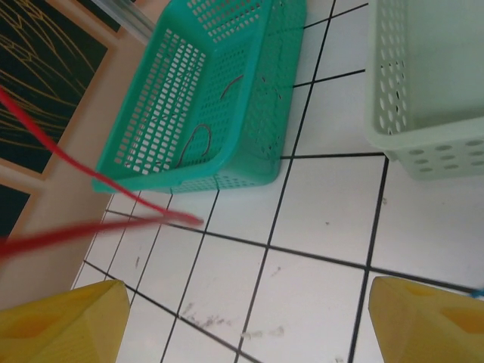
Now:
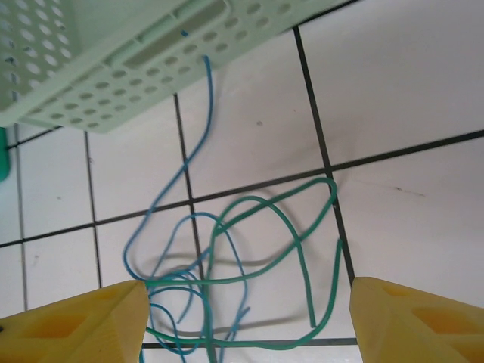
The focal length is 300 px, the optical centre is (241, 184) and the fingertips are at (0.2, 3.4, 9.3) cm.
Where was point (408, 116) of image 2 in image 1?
out of view
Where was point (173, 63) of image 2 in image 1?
out of view
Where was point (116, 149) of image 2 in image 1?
[427, 201]
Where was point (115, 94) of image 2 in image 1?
out of view
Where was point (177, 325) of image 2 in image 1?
out of view
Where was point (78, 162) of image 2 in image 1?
[364, 196]
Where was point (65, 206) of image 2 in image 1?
[333, 235]
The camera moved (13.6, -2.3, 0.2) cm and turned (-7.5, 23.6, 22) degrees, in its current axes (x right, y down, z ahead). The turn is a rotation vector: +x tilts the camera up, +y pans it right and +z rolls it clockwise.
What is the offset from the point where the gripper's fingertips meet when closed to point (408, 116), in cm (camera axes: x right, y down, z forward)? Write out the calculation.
In image 1: out of view, so can't triangulate
Depth ≈ 16.7 cm
Right of the camera = (x − centre x) × depth / focal length = (408 − 241) × 16.7 / 300 = 9.3 cm
Down from the camera = (y − centre y) × depth / focal length = (116 − 184) × 16.7 / 300 = -3.8 cm
From the fingertips = (right, down, depth) − fingertips = (9.3, -3.8, 16.7) − (0.2, 3.4, 9.3) = (9.1, -7.2, 7.4) cm
Is that point where the fingertips would close? no
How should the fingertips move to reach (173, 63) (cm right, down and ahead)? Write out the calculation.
In image 1: out of view, so can't triangulate
Depth ≈ 19.0 cm
Right of the camera ≈ -4.4 cm
Down from the camera ≈ -7.8 cm
From the fingertips = (right, down, depth) − fingertips = (-4.4, -7.8, 19.0) − (0.2, 3.4, 9.3) = (-4.6, -11.2, 9.7) cm
Is that point where the fingertips would close? no
